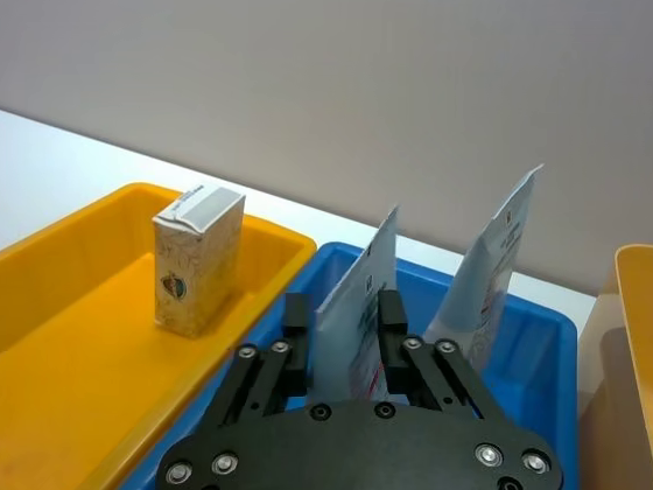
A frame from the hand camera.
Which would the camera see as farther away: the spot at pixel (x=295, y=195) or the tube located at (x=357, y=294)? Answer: the spot at pixel (x=295, y=195)
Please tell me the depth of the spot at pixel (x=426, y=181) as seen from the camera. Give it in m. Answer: Somewhere near 0.464 m.
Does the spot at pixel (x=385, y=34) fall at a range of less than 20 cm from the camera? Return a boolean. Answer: False
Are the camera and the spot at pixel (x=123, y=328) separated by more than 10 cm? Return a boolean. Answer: True
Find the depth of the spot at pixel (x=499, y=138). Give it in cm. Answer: Its depth is about 41.6 cm.
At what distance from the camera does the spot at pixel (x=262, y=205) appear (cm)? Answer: 52.1 cm or so.
